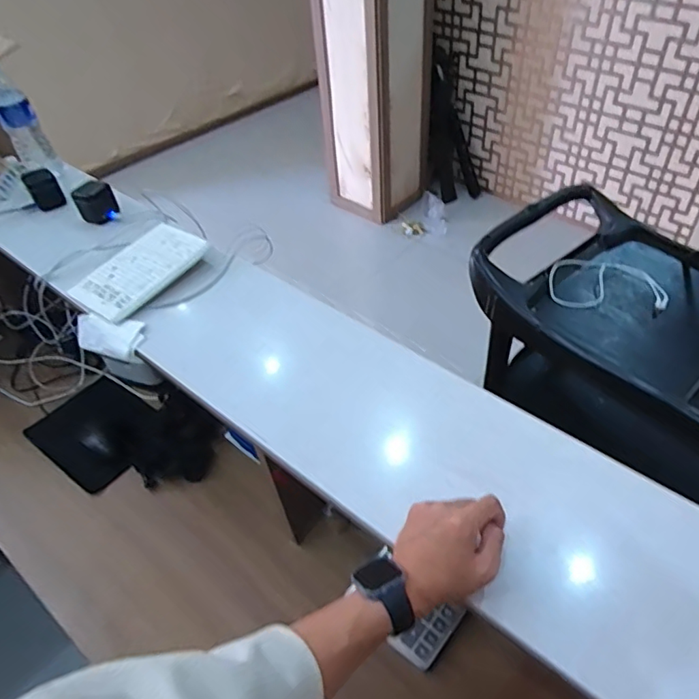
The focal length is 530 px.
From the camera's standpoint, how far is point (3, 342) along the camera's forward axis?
118.5cm

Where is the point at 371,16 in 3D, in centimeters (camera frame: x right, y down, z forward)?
(9.9, -136.7, 220.2)

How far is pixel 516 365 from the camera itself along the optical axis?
1.406m

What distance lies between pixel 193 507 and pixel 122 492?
12.3 centimetres

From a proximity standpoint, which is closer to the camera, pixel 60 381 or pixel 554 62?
pixel 60 381

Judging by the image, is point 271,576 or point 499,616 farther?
point 271,576

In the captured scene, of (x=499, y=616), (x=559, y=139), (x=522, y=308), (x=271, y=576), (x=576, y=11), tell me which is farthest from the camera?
(x=559, y=139)

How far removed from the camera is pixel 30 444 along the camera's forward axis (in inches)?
40.42

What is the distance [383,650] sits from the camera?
0.732 metres

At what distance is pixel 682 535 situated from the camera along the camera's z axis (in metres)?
0.515

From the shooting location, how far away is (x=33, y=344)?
3.831ft

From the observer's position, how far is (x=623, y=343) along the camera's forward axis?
1.024 m

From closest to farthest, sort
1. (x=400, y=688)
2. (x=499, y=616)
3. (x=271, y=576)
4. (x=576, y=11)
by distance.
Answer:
(x=499, y=616)
(x=400, y=688)
(x=271, y=576)
(x=576, y=11)

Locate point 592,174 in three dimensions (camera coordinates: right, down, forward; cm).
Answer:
(116.4, -83.4, 244.8)

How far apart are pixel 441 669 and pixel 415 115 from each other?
2.475 metres

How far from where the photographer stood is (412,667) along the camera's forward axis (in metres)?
0.714

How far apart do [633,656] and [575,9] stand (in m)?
2.479

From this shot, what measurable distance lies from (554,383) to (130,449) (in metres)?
1.000

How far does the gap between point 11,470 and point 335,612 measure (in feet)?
2.554

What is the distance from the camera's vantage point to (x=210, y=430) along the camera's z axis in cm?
100.3

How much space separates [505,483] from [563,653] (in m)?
0.180

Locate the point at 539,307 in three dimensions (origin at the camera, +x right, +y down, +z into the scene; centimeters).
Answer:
(40.0, -8.7, 107.8)
